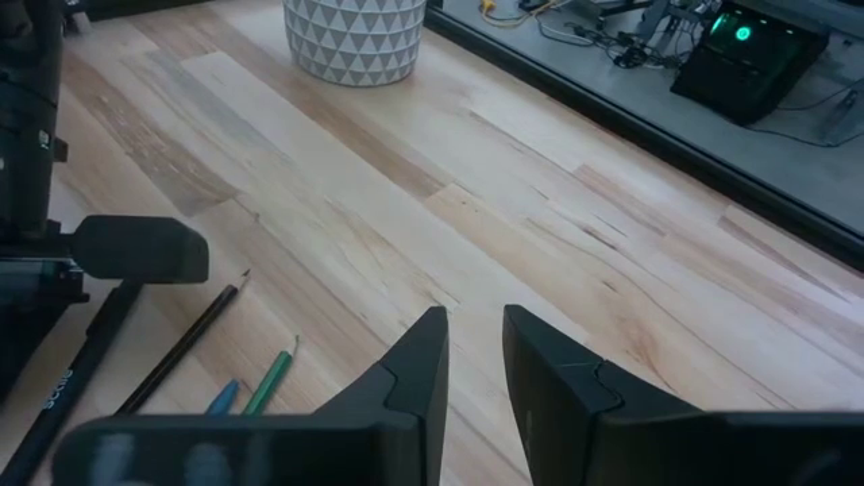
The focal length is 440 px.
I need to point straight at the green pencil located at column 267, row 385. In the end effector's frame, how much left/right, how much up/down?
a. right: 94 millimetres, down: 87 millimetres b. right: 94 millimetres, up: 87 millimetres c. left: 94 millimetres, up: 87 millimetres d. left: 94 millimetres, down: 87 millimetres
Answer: d.
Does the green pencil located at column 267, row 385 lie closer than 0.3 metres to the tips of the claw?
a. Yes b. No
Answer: a.
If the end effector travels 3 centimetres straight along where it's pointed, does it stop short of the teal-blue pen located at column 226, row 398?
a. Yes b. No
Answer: a.
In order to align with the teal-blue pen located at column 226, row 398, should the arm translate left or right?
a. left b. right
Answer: a.
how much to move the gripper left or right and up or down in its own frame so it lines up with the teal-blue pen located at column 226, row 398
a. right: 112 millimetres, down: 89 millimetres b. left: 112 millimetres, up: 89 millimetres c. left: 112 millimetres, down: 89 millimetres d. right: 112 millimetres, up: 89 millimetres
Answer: c.
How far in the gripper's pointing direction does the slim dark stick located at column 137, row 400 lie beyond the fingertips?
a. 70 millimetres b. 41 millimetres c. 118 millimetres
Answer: a.
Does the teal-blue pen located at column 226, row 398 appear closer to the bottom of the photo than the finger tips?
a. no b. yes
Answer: b.
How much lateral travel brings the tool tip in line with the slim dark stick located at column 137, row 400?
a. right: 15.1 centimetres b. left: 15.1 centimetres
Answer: b.
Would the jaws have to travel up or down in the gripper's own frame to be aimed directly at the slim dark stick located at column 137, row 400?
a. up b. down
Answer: b.
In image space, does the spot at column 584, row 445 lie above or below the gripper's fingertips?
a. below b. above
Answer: a.
